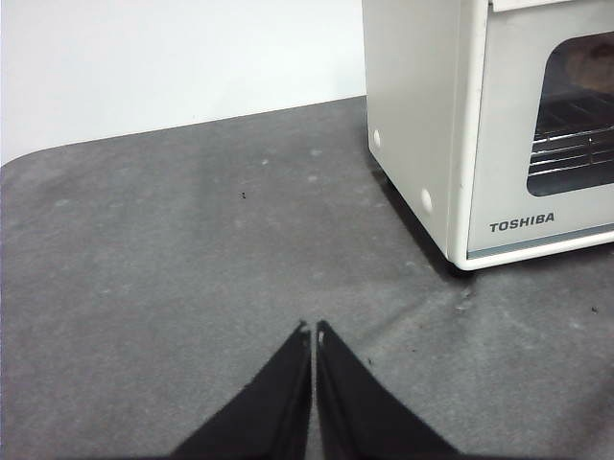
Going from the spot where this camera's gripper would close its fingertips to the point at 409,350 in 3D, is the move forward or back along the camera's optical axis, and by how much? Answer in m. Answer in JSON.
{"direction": "forward", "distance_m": 0.131}

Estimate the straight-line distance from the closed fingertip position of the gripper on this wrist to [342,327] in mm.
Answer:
160

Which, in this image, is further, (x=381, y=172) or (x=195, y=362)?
(x=381, y=172)

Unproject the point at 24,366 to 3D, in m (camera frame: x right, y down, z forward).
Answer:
(-0.192, 0.090, 0.289)

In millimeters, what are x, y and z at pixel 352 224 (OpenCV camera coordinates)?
(35, -5, 391)

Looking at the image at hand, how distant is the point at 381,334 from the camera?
27.7 centimetres

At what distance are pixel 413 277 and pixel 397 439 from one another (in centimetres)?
25.9

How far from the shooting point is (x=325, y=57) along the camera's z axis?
0.68m

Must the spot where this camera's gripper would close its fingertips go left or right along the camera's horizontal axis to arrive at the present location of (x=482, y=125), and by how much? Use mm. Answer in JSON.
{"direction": "right", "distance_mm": 87}

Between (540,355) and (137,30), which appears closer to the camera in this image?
(540,355)

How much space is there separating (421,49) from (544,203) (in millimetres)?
118

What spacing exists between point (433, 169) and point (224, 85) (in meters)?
0.49

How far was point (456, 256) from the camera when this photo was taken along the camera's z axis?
0.909ft

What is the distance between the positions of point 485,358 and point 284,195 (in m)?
0.27

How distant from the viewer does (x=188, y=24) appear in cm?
62.3

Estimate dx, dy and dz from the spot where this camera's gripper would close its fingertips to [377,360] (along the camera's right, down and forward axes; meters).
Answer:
(0.038, 0.051, 0.127)

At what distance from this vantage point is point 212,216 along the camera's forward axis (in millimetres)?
434

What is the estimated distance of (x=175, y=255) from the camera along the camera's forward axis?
15.04 inches

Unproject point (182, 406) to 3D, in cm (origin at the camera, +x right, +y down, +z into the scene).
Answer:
(-7.4, 10.0, 24.8)

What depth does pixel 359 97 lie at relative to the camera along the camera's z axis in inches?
27.97

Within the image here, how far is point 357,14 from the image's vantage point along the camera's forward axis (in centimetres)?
65.5

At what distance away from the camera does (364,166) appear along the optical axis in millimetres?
490

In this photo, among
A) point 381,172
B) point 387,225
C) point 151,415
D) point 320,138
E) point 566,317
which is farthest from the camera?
point 320,138

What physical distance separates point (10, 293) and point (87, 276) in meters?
0.06

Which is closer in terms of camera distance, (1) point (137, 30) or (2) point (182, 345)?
(2) point (182, 345)

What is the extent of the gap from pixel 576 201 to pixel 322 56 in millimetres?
505

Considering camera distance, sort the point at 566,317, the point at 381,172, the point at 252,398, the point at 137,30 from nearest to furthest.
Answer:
the point at 252,398, the point at 566,317, the point at 381,172, the point at 137,30
